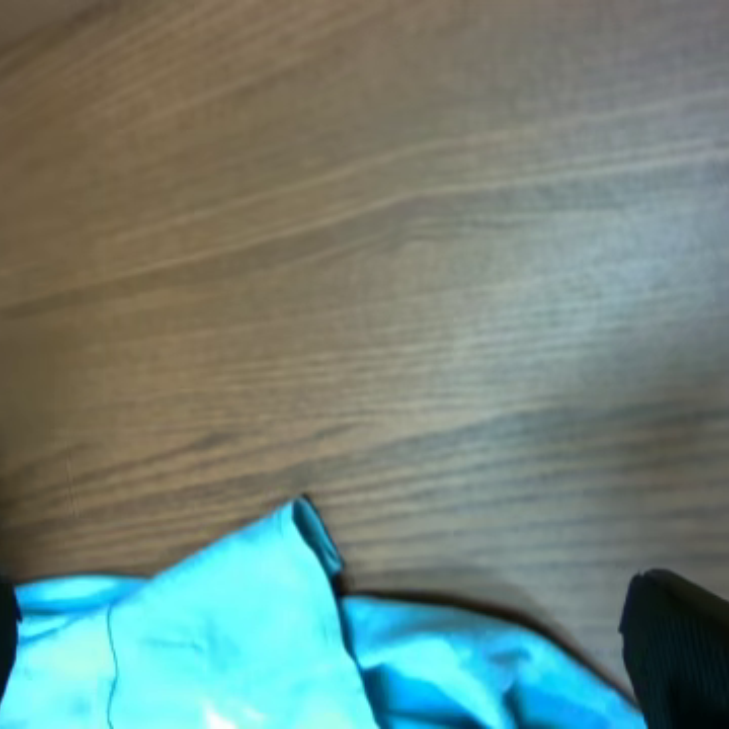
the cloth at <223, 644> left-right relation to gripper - Left
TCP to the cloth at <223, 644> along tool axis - 16.9 centimeters
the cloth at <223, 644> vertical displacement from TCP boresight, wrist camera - 19.6 centimeters down
